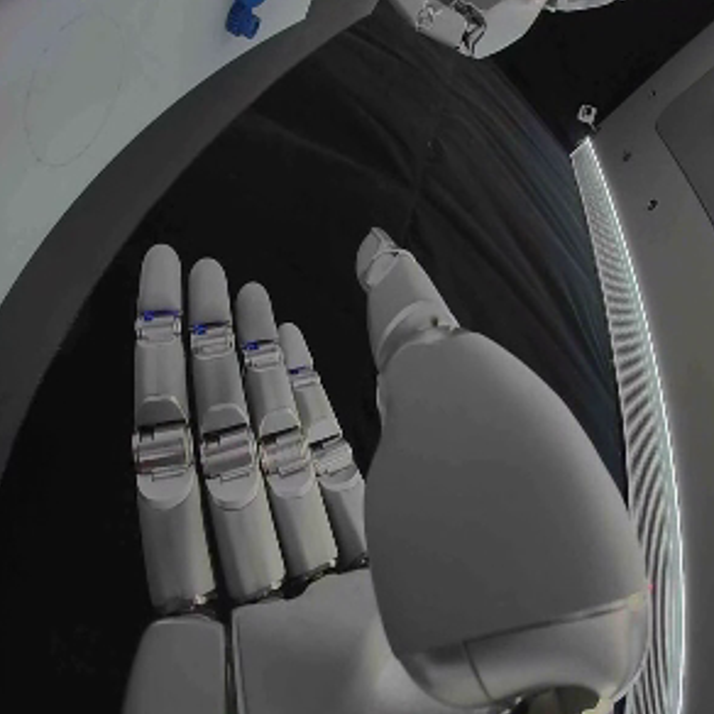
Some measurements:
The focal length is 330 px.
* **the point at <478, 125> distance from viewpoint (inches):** 53.4
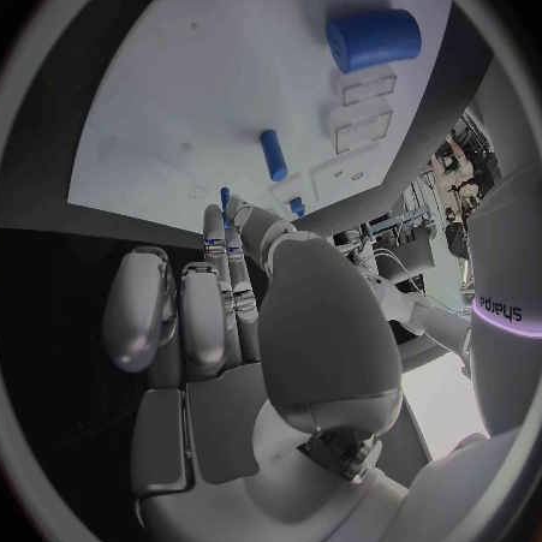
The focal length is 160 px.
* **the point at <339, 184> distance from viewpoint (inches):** 10.4
